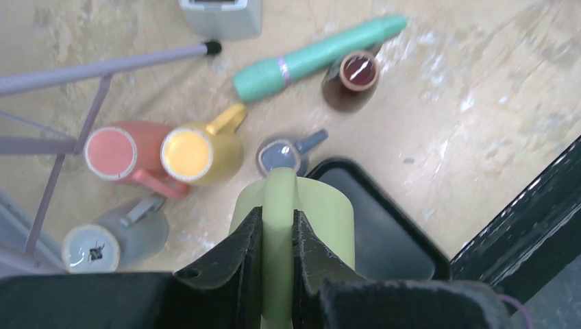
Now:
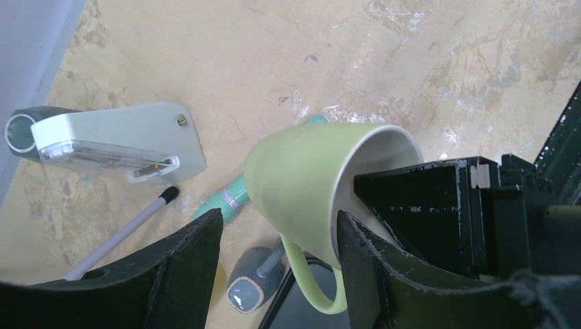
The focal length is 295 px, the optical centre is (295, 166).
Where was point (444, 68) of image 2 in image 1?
[535, 14]
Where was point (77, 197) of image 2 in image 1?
[98, 20]
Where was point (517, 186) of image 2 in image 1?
moved
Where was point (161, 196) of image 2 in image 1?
[204, 43]
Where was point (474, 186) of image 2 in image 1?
out of view
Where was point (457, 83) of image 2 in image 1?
[541, 33]
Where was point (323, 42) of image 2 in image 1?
out of view
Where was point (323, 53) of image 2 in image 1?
out of view
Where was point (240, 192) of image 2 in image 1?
[296, 65]
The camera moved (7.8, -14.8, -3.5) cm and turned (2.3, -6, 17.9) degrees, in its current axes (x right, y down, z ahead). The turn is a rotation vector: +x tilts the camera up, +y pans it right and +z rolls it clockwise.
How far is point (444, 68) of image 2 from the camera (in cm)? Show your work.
In image 1: (535, 14)
Lens distortion: small
With the camera's turn undone = (535, 14) rotated by (-2.3, 6, -17.9) degrees = (521, -58)
Disparity in y = -58 − 68 = -126 px
Pixels from centre = -58 − 166 = -224 px
Depth = (focal length × move down − pixels from centre × move ahead) ÷ disparity = (295 × (-14.8) − (-224) × (-3.5)) ÷ (-126) = (-4366 − 784) ÷ (-126) = -5150 ÷ (-126) = 40.9 cm
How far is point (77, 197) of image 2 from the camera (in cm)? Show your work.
In image 1: (98, 20)
Lens distortion: small
With the camera's turn undone = (98, 20) rotated by (-2.3, 6, -17.9) degrees = (112, 100)
Disparity in y = 100 − 197 = -97 px
Pixels from centre = 100 − 166 = -66 px
Depth = (focal length × move down − pixels from centre × move ahead) ÷ disparity = (295 × (-14.8) − (-66) × (-3.5)) ÷ (-97) = (-4366 − 231) ÷ (-97) = -4597 ÷ (-97) = 47.4 cm
